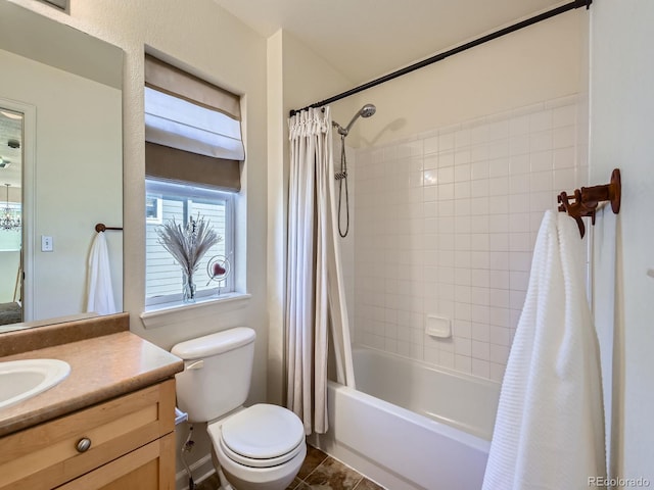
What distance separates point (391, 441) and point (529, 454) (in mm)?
1062

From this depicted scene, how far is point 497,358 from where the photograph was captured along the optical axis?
184cm

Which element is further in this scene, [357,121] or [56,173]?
[357,121]

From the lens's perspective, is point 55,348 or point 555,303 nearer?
point 555,303

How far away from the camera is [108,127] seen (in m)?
1.25

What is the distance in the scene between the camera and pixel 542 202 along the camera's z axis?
1706mm

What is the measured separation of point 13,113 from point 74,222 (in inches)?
16.5

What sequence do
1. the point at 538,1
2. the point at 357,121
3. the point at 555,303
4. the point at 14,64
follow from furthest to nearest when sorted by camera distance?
the point at 357,121 → the point at 538,1 → the point at 14,64 → the point at 555,303

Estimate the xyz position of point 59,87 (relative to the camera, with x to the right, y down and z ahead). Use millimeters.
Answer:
(-1062, -628, 1143)

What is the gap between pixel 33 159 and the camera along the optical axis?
1082 mm

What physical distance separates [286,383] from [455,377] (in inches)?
45.1

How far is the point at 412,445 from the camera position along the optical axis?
1.40 metres

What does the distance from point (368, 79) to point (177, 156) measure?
1.69 meters

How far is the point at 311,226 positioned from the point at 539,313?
1.24 m

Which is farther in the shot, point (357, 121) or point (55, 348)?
point (357, 121)

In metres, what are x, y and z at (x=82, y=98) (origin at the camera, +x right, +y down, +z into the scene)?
(-1.01, -0.61, 1.19)

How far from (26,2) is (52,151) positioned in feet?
1.82

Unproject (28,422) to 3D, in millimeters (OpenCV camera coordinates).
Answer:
(-691, 410, 664)

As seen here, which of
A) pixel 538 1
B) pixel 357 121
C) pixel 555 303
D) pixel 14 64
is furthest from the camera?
pixel 357 121

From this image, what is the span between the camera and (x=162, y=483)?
0.91 metres

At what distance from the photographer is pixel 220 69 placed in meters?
1.66

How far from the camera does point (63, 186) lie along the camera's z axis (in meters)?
1.15

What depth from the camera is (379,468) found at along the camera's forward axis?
1.54 m
